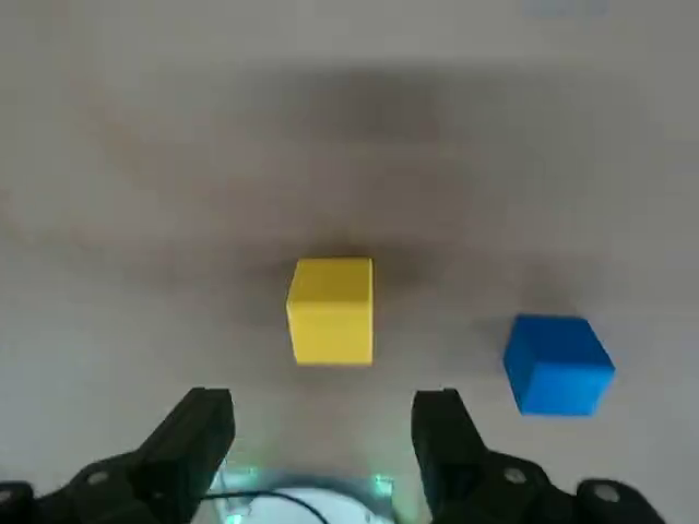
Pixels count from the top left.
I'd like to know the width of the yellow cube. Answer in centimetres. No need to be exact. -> 5
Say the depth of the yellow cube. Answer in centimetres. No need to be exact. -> 24
